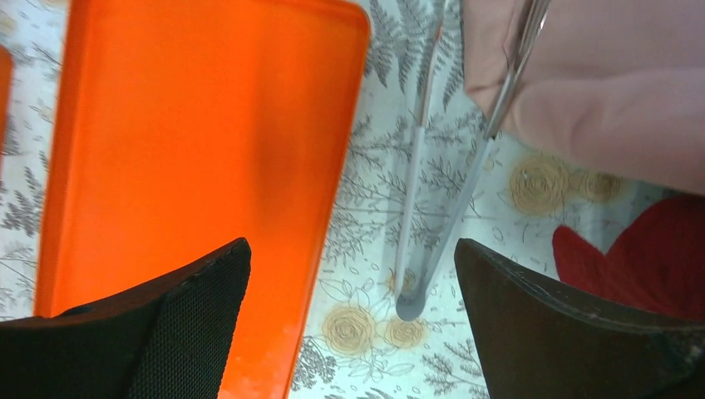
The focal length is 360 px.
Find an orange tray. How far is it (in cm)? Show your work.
Position in the image: (211, 83)
Edge pixels: (51, 167), (331, 205)
Apparent size = sqrt((331 - 51)^2 + (205 - 167)^2) = 283 px
True size: about 20.9 cm
Distance = focal length * true size / apparent size = 360 * 20.9 / 283 = 26.6 cm
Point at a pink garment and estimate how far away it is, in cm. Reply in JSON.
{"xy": [642, 66], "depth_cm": 22.6}
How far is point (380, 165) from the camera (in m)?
0.254
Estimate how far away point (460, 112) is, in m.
0.245
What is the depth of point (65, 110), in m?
0.257
